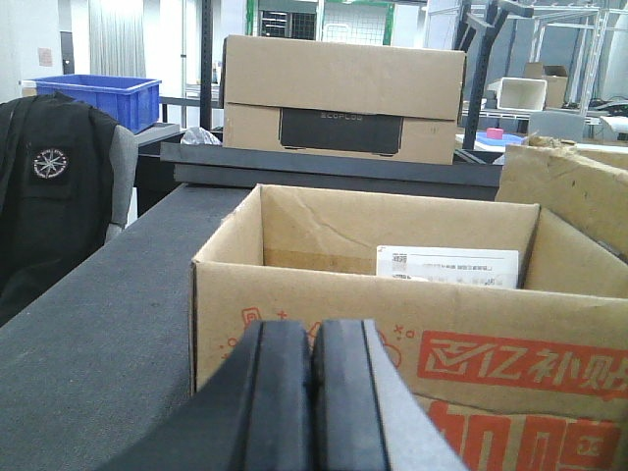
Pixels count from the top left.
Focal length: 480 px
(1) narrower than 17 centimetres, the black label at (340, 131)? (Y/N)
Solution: Y
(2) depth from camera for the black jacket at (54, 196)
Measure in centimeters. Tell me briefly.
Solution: I'd estimate 108.5 centimetres.
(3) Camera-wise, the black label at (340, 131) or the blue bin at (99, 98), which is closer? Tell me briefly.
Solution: It's the black label.
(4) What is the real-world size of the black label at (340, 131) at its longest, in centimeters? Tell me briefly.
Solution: My estimate is 24.3 centimetres.
